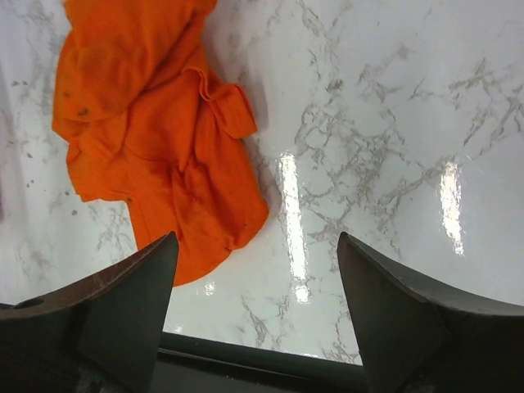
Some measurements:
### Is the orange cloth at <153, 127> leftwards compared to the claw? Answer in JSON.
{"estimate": true}

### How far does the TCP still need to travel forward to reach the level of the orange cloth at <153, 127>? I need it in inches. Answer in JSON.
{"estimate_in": 5.2}

